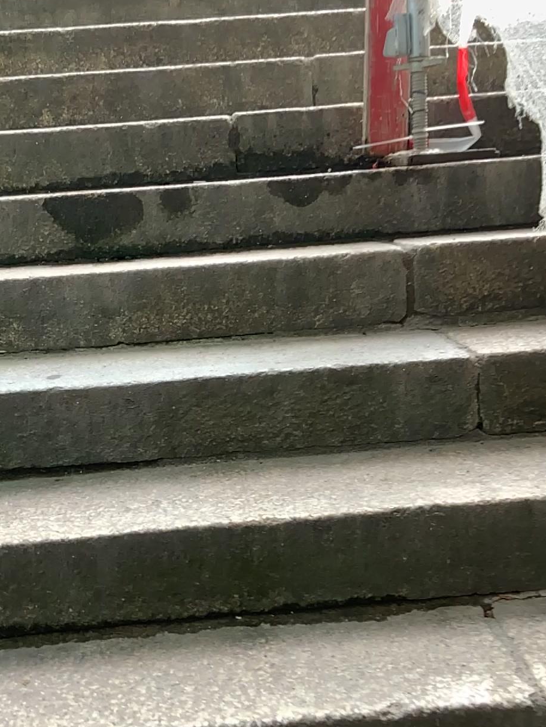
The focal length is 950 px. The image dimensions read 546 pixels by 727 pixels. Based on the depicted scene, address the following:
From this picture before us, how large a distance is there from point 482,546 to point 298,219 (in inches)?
45.2

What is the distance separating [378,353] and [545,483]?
0.46 meters

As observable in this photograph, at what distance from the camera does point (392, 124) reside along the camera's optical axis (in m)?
2.62

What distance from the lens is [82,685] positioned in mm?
1365

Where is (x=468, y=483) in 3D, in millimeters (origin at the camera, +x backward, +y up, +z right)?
(-1616, -205, 333)

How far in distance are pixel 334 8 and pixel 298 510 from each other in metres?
2.32

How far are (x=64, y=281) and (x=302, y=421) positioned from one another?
0.66 meters

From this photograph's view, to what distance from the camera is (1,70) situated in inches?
123

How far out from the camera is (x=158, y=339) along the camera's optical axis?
6.99 feet

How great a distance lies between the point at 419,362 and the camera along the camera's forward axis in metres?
1.86

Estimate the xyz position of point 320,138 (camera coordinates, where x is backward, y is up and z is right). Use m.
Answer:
(-2.75, 0.64, 0.13)

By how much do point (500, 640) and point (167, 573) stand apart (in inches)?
21.1

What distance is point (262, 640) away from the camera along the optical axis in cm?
148

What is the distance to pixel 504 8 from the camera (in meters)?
2.06

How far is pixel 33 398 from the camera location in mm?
1817

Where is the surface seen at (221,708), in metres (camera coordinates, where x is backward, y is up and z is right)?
(-1.28, -0.47, -0.07)

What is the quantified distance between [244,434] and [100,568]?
43 centimetres

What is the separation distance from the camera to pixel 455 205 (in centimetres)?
250
